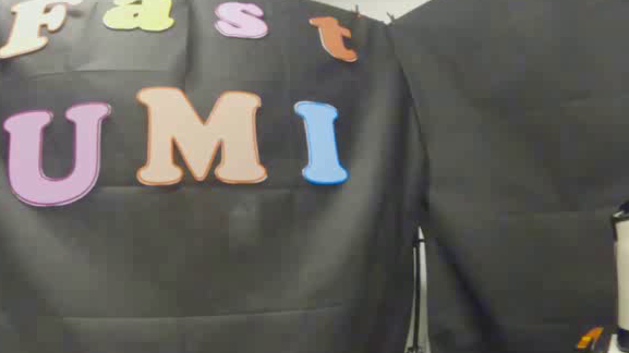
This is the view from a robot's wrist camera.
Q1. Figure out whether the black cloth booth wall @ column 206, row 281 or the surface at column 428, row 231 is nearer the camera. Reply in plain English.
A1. Measured from the camera, the closer of the surface at column 428, row 231 and the black cloth booth wall @ column 206, row 281 is the black cloth booth wall @ column 206, row 281.

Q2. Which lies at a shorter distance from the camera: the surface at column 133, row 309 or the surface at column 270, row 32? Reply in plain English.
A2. Checking the surface at column 133, row 309 against the surface at column 270, row 32, the one with less depth is the surface at column 133, row 309.

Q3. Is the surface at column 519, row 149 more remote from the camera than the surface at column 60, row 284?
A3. Yes

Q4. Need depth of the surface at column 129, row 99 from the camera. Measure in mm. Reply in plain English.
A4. In camera coordinates, the surface at column 129, row 99 has a depth of 916mm.

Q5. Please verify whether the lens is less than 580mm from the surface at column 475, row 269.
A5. No

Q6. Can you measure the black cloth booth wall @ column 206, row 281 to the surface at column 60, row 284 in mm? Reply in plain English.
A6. Straight-line distance, the black cloth booth wall @ column 206, row 281 to the surface at column 60, row 284: 399mm.

